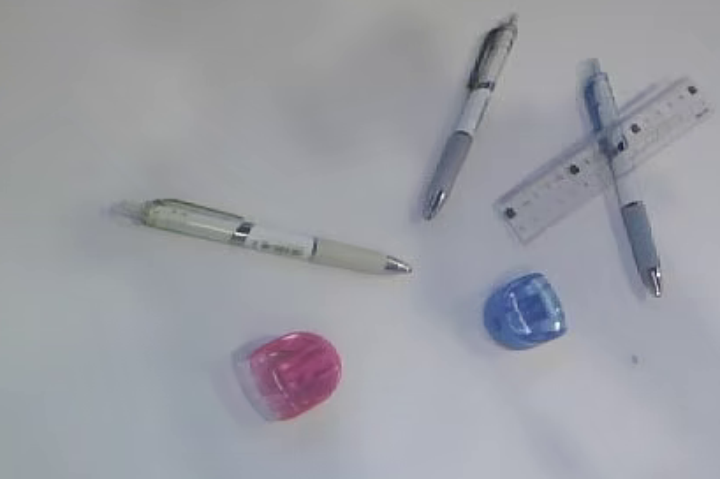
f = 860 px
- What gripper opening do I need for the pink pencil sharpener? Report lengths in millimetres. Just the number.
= 47
